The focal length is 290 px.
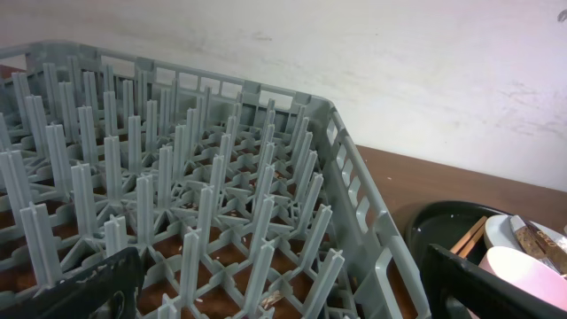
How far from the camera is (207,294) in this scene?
0.26 m

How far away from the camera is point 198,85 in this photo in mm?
522

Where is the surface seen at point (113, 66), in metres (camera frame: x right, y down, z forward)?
(-0.305, -0.169, 0.511)

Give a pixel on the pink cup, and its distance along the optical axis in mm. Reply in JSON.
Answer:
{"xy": [527, 271], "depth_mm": 274}

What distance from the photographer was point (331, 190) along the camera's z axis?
0.40 meters

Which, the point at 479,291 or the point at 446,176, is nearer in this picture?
the point at 479,291

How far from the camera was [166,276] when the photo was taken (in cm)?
25.8

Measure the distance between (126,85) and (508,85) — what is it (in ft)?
2.36

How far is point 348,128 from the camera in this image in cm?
63.9

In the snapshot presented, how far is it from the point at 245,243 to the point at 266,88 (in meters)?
0.31

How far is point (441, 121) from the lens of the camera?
0.63 metres

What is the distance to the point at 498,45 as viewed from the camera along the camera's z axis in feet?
1.80

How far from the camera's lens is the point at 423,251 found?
1.244 feet

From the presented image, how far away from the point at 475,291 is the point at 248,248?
0.880 feet

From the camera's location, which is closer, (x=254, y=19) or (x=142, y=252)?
(x=142, y=252)

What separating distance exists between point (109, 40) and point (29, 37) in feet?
0.51

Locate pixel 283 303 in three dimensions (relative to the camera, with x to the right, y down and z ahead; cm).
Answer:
(0.0, 13.3, 26.5)

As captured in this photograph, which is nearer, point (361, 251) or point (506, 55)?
point (361, 251)
